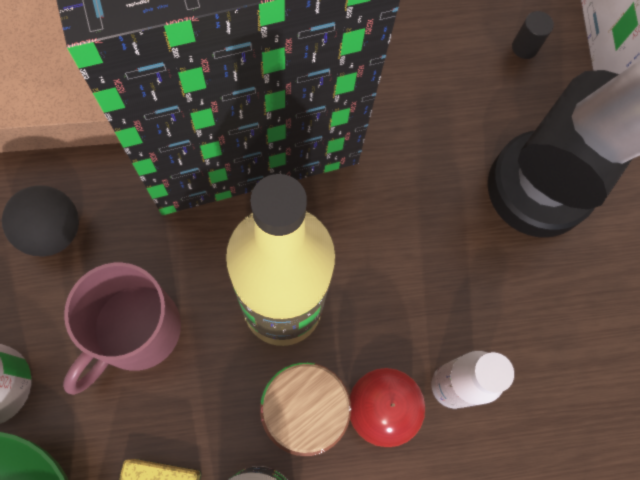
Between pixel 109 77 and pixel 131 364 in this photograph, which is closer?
pixel 109 77

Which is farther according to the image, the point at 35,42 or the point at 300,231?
the point at 35,42

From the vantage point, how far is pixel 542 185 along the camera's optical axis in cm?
59.3

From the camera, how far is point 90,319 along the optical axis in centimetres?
60.7

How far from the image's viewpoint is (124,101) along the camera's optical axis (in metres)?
0.45

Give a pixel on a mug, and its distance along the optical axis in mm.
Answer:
[118, 322], 627 mm

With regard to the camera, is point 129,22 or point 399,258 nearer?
point 129,22

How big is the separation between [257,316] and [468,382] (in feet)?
0.57

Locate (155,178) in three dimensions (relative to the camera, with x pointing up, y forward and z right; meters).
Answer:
(0.054, 0.577, -0.143)

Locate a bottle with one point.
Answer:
[472, 379]

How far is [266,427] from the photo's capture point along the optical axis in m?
0.52

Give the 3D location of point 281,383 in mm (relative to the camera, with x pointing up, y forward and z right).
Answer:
(-112, 515, -30)

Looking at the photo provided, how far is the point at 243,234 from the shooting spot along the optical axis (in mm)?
438

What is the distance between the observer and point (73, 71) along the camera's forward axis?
64.8 cm

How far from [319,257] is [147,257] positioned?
0.887ft

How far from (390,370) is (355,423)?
0.181ft

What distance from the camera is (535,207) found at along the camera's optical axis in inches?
25.48

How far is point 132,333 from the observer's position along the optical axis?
0.62 m

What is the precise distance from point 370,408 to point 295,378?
8.4cm
